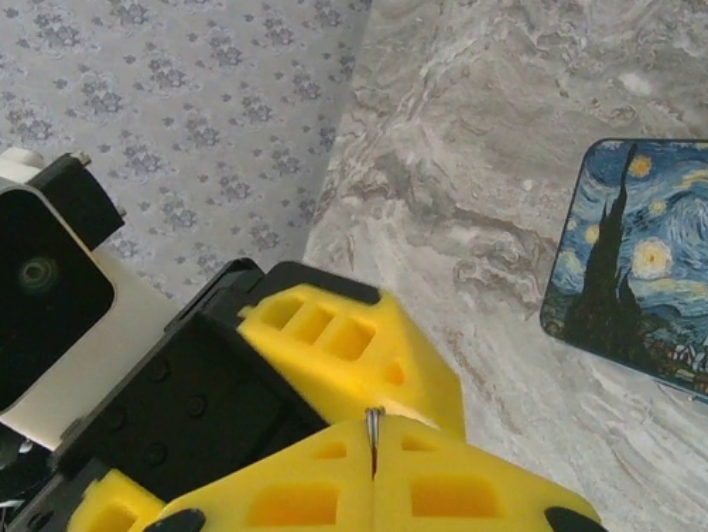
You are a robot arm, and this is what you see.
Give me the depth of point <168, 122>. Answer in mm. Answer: About 701 millimetres from the camera.
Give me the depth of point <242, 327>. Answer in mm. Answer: About 142 millimetres from the camera.
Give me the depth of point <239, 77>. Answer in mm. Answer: About 737 millimetres from the camera.
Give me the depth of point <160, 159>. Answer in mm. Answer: About 704 millimetres from the camera.
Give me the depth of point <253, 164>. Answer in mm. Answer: About 767 millimetres from the camera.
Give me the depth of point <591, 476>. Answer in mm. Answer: About 380 millimetres from the camera.
